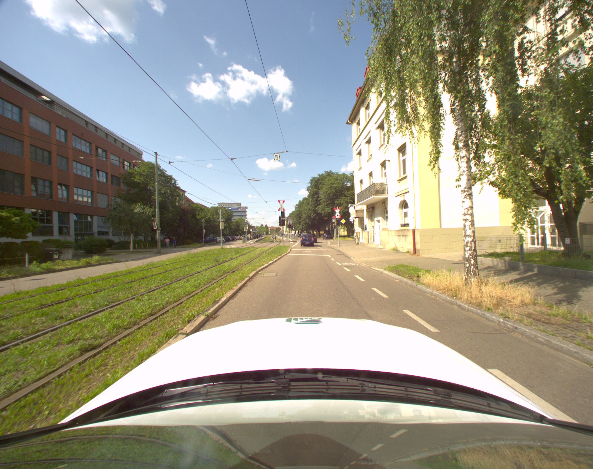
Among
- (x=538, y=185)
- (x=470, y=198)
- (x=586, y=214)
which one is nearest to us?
(x=470, y=198)

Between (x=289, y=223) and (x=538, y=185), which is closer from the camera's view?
(x=538, y=185)

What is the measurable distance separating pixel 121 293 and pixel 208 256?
32.8 ft

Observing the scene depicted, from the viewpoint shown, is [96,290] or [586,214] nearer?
[96,290]

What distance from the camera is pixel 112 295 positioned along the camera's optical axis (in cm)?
583

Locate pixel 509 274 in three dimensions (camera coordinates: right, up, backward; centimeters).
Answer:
(635, -123, -673)

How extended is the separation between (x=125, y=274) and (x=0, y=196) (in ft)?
108

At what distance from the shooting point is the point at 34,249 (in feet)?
48.8

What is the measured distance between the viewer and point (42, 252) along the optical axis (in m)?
15.3

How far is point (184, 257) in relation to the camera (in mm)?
16100

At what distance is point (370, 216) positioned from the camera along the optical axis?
22.7 m

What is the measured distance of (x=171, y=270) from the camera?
32.2 feet

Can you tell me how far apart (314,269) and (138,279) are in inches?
259

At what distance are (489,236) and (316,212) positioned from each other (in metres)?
44.3

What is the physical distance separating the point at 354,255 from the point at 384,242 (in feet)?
17.8

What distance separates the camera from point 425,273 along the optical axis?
6437 millimetres

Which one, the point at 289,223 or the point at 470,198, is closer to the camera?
the point at 470,198

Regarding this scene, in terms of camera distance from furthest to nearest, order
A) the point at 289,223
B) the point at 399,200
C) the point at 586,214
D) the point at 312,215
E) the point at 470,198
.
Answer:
1. the point at 312,215
2. the point at 289,223
3. the point at 399,200
4. the point at 586,214
5. the point at 470,198

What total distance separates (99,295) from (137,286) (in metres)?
1.12

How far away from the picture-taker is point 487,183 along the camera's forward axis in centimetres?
1340

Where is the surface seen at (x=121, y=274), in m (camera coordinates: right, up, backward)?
(-7.35, -1.66, -9.11)

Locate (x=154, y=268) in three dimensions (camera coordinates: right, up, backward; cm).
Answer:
(-714, -169, -1083)

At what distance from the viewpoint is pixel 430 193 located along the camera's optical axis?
43.4 feet
